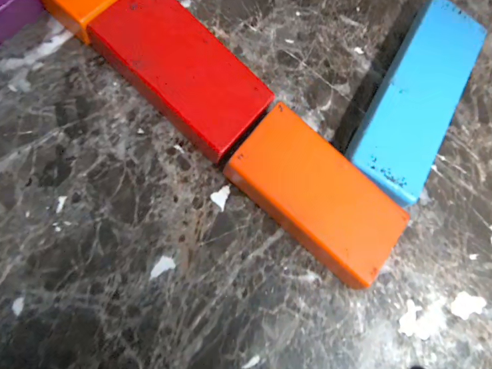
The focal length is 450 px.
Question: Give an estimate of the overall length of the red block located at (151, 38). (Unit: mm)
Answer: 60 mm

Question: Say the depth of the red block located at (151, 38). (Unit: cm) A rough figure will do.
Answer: 15 cm

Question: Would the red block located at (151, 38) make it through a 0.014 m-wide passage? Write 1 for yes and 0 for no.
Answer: 0

